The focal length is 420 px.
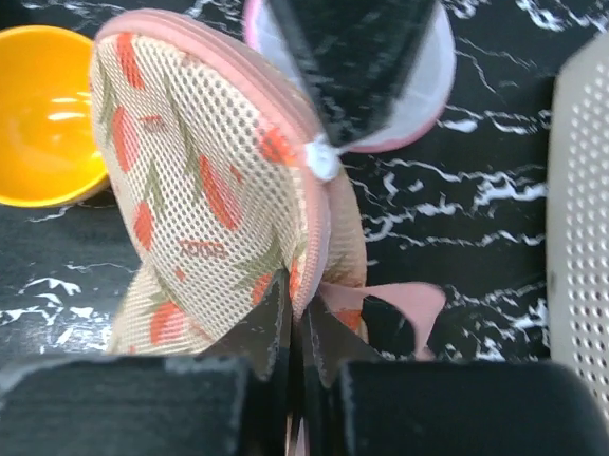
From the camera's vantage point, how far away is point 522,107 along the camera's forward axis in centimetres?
33.7

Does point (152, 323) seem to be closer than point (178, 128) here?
No

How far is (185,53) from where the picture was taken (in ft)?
0.39

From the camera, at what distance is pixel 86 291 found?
28.4 centimetres

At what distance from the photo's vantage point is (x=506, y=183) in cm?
32.6

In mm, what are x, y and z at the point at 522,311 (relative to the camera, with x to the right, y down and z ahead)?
(166, 64, 313)

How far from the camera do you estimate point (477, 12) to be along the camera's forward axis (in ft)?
1.13

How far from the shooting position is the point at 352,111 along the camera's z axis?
0.282 feet

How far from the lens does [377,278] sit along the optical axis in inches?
12.02

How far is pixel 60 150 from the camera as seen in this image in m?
0.28

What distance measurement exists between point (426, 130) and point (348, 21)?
259mm

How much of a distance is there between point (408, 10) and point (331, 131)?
27 mm

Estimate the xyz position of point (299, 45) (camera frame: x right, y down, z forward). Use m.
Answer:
(-0.001, -0.034, 0.077)

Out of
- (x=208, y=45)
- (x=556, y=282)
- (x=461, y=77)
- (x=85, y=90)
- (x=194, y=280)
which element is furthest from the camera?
(x=461, y=77)

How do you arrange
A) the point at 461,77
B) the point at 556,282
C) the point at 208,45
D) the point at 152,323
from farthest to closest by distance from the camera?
the point at 461,77, the point at 556,282, the point at 152,323, the point at 208,45

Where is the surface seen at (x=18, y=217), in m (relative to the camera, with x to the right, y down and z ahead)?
(-0.201, -0.007, 0.287)

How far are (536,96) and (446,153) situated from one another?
95 mm

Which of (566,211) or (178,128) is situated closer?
(178,128)

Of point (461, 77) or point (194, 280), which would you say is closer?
point (194, 280)

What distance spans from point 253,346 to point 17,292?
270mm

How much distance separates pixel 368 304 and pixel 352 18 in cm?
24.8

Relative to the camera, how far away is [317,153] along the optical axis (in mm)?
105

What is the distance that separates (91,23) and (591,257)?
389mm
